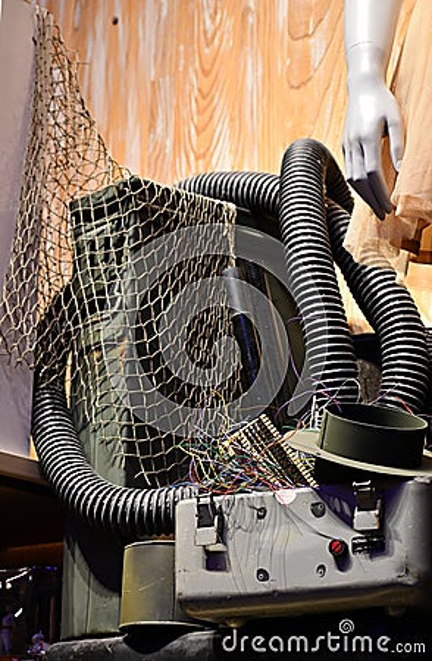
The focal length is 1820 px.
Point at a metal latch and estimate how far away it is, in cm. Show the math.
Position in the image: (366, 507)
Edges: (365, 482), (368, 531)
Apparent size = sqrt((368 - 365)^2 + (531 - 482)^2) = 49 px
Actual size ≈ 5.6 cm
Depth = focal length * actual size / apparent size = 1820 * 5.6 / 49 = 208.0 cm
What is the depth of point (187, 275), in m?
2.70
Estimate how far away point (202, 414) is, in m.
2.64
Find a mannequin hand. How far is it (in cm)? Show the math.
Position in the image: (368, 140)
Edges: (369, 80), (381, 219)
Apparent size = sqrt((381 - 369)^2 + (219 - 80)^2) = 140 px
Actual size ≈ 18.7 cm
Depth = focal length * actual size / apparent size = 1820 * 18.7 / 140 = 243.1 cm
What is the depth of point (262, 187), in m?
2.79
